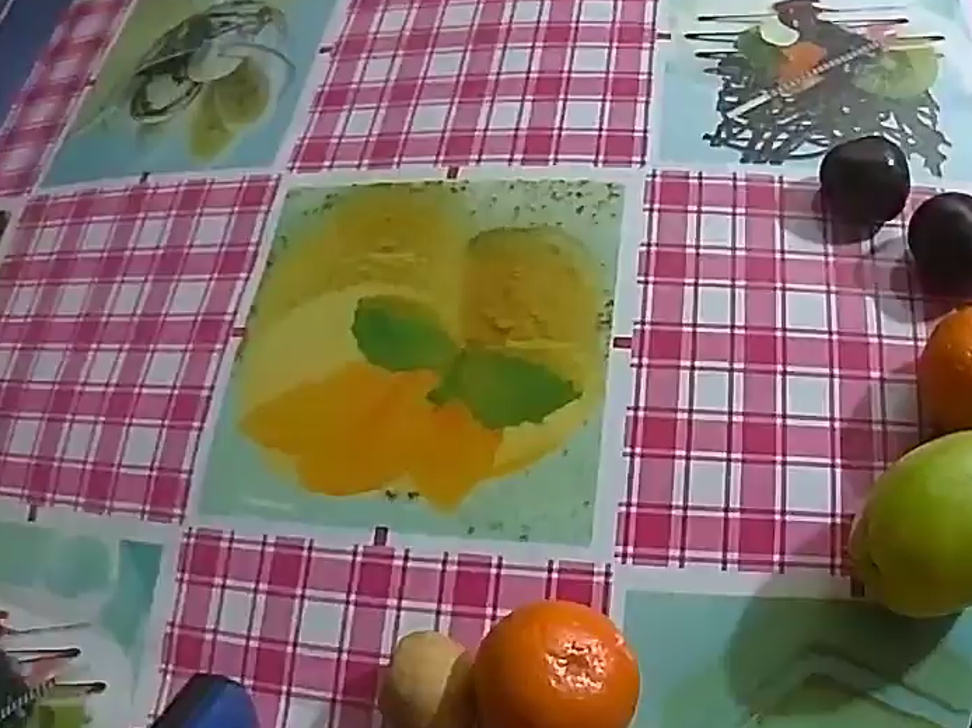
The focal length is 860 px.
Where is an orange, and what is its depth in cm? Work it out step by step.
Pixel: (558, 678)
Edges: (472, 682), (637, 682)
Apparent span = 637 - 472 = 165 px
True span ≈ 3.5 cm
Distance = focal length · true span / apparent span = 860 · 3.5 / 165 = 18.2 cm
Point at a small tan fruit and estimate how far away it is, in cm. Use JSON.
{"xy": [425, 697], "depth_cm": 18.1}
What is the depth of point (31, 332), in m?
0.254
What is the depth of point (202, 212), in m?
0.265
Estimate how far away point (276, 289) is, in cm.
25.1
